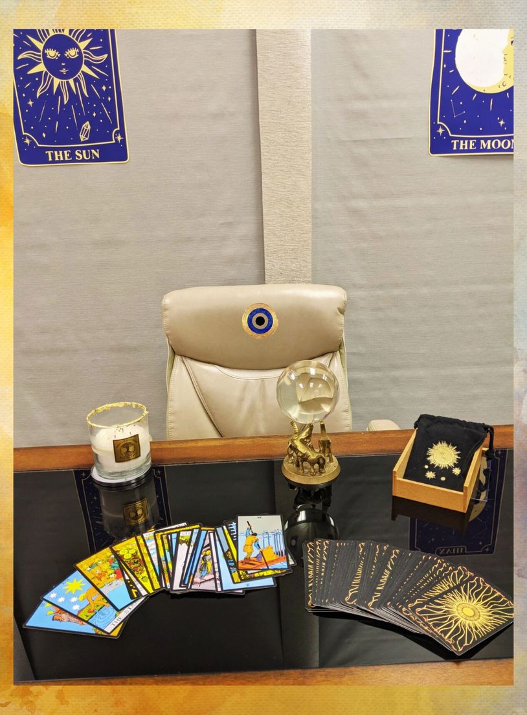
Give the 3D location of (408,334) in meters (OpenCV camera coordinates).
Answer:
(0.69, -0.11, 2.40)

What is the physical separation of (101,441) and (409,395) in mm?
1682

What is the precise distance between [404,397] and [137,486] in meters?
1.60

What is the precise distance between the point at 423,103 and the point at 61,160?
62.4 inches

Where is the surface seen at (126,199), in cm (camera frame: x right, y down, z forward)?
(-60, -70, 223)

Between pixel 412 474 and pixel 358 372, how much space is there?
130 centimetres

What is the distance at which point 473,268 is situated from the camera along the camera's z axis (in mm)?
2355

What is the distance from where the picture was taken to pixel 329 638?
0.77 m

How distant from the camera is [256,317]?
1.67 m

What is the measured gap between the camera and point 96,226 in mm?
2248

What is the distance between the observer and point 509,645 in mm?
761

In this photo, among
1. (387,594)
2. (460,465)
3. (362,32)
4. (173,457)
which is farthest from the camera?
(362,32)

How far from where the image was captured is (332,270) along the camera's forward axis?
232 cm

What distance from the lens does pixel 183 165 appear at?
2203mm

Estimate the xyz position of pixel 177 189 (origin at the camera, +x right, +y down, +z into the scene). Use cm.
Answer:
(-38, -74, 222)

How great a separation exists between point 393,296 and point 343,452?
1220 mm

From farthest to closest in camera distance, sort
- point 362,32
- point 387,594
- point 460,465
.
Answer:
point 362,32 → point 460,465 → point 387,594

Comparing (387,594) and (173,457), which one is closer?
(387,594)

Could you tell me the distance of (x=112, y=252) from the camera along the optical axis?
228 cm

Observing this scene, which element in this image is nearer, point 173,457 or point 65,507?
point 65,507

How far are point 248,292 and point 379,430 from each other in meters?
0.61

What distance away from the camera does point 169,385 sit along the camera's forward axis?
1725mm
